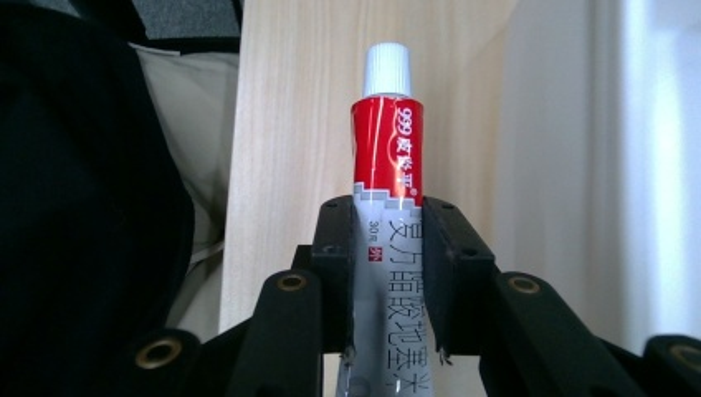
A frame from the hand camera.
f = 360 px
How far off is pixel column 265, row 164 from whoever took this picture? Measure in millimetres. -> 228
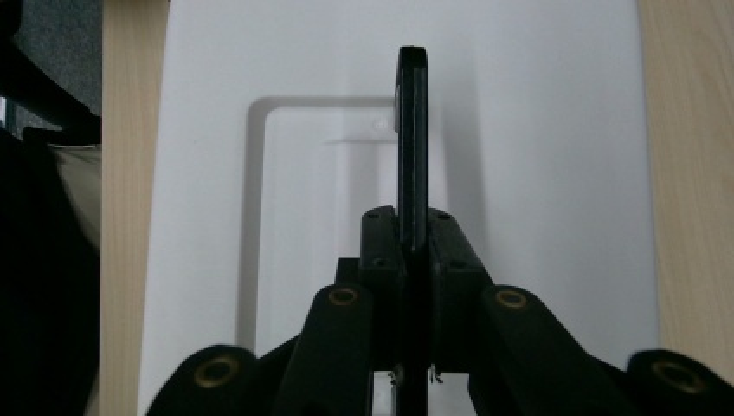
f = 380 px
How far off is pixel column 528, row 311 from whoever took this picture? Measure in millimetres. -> 66
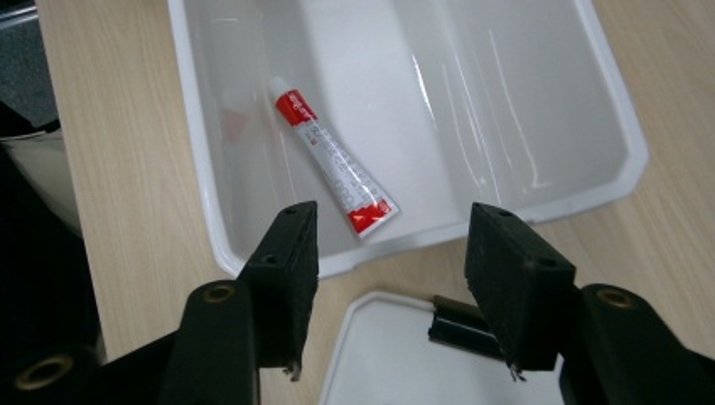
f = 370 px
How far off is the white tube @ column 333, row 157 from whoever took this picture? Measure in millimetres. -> 265
